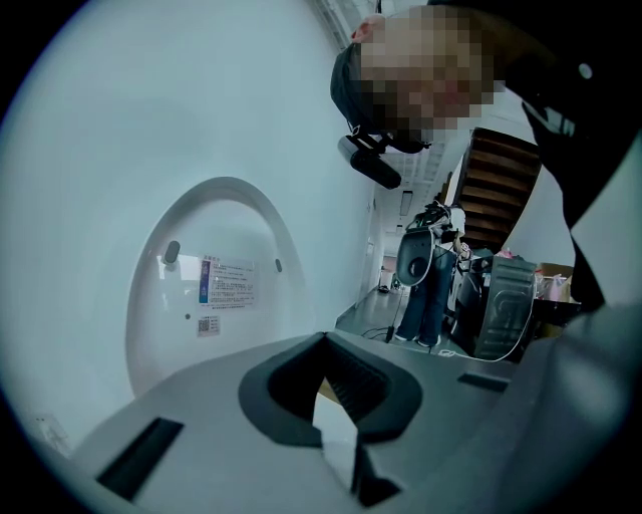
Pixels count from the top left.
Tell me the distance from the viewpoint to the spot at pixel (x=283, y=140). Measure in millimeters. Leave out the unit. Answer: 424
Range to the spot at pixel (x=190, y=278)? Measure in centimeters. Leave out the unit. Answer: 20.9
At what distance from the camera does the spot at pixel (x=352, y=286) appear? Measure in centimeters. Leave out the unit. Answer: 169.0
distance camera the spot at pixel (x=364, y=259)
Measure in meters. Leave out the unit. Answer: 2.145
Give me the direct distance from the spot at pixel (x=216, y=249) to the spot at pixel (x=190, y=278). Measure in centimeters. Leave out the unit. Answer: 7.5
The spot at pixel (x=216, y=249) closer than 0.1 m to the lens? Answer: nope
